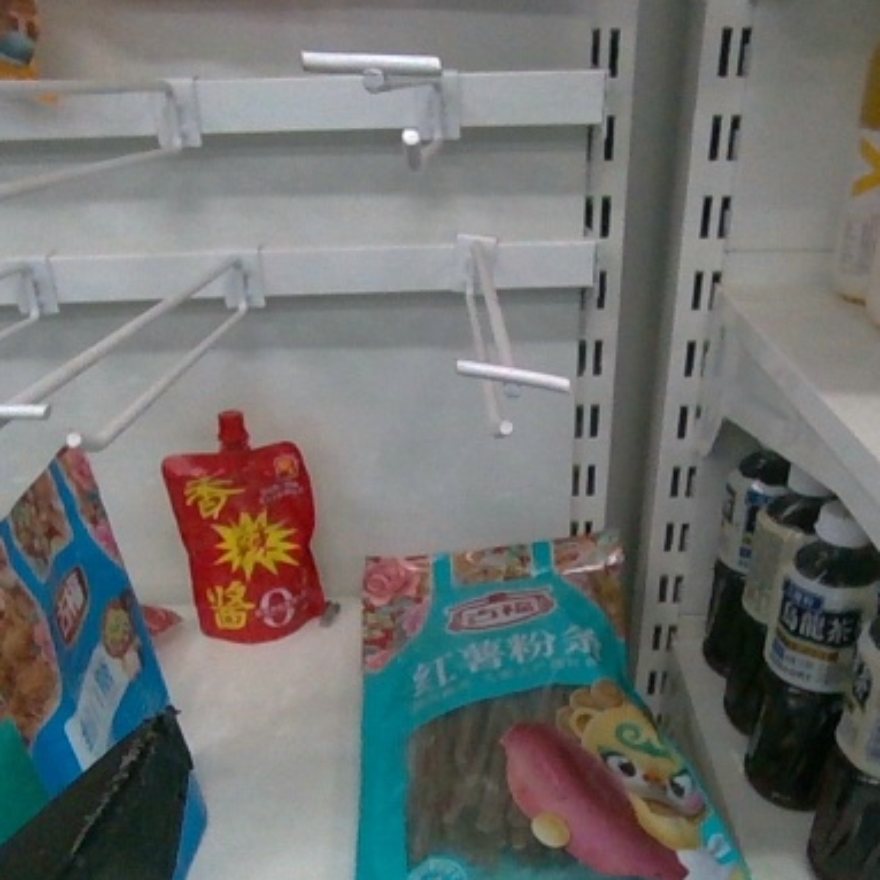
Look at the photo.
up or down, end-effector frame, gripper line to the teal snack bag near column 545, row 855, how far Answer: 0.30 m down.
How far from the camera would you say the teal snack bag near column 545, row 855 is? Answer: About 0.46 m.
